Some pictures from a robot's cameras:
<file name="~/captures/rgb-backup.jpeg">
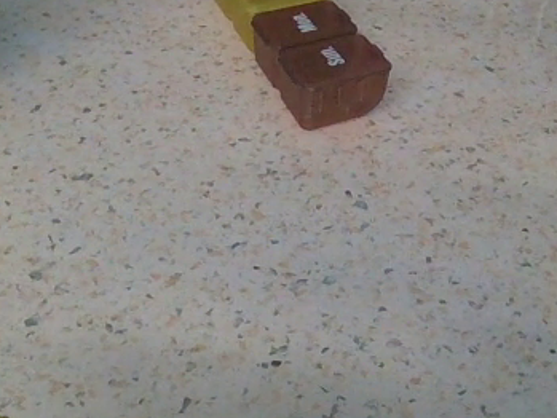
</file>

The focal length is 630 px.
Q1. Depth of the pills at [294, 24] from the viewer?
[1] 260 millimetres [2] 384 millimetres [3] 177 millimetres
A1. [1]

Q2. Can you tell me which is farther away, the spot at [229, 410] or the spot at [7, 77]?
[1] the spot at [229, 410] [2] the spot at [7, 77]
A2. [2]

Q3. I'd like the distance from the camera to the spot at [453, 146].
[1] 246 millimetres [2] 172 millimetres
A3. [1]

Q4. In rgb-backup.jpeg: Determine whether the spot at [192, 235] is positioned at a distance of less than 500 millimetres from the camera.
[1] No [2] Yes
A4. [2]

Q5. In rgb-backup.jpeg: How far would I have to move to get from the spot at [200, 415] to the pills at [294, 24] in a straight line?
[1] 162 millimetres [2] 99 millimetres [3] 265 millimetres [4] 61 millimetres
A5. [1]

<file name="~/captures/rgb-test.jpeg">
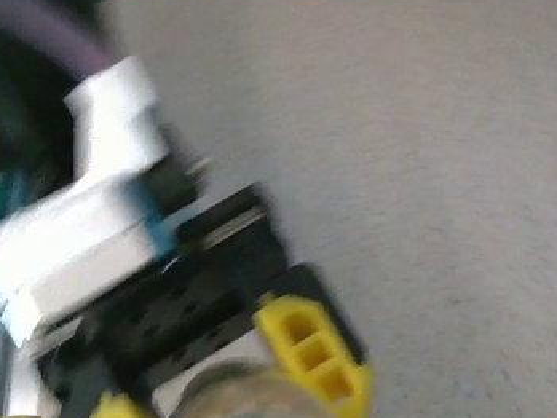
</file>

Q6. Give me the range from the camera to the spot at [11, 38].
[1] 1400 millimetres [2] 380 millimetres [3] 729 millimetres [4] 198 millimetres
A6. [4]

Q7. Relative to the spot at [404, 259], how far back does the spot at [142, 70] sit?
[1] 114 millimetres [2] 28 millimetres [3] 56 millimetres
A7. [1]

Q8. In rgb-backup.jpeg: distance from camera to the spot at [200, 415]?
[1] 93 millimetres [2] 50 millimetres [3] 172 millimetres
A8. [3]

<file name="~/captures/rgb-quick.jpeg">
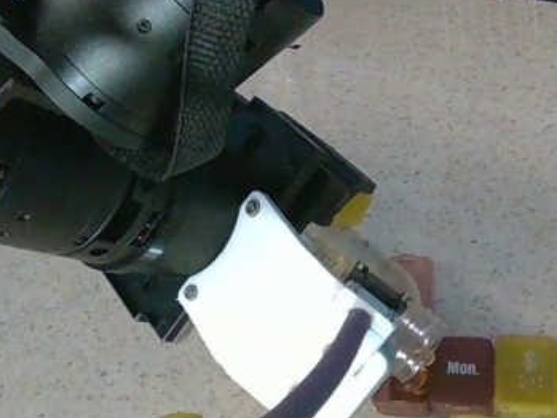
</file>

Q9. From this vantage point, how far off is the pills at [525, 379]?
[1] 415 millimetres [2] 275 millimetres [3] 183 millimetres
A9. [2]

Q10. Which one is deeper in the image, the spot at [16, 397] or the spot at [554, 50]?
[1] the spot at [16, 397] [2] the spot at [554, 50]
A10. [2]

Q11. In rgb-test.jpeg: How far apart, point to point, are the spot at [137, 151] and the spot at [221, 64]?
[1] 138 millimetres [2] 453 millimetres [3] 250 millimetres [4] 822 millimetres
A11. [2]

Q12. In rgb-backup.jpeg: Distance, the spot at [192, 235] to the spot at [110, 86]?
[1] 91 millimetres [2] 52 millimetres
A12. [1]

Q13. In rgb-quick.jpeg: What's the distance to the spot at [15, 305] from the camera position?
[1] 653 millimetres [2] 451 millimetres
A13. [2]

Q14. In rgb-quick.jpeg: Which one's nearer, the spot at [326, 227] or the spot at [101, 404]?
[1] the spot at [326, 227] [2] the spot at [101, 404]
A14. [1]

